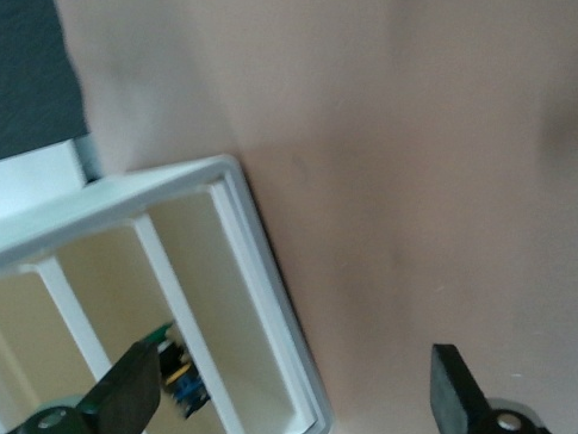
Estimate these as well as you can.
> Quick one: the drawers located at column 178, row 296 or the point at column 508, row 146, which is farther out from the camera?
Of the pair the point at column 508, row 146 and the drawers located at column 178, row 296, the one farther out is the drawers located at column 178, row 296.
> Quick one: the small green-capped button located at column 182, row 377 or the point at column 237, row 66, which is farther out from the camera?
Of the pair the point at column 237, row 66 and the small green-capped button located at column 182, row 377, the one farther out is the small green-capped button located at column 182, row 377.
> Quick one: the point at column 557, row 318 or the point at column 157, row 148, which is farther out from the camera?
Of the pair the point at column 157, row 148 and the point at column 557, row 318, the one farther out is the point at column 157, row 148.
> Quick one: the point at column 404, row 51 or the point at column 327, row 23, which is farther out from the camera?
Of the pair the point at column 327, row 23 and the point at column 404, row 51, the one farther out is the point at column 327, row 23.
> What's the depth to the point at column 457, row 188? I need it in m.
The point at column 457, row 188 appears at a camera distance of 0.223 meters.
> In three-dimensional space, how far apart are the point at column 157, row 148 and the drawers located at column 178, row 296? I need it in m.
The distance separating the point at column 157, row 148 and the drawers located at column 178, row 296 is roughly 0.225 meters.
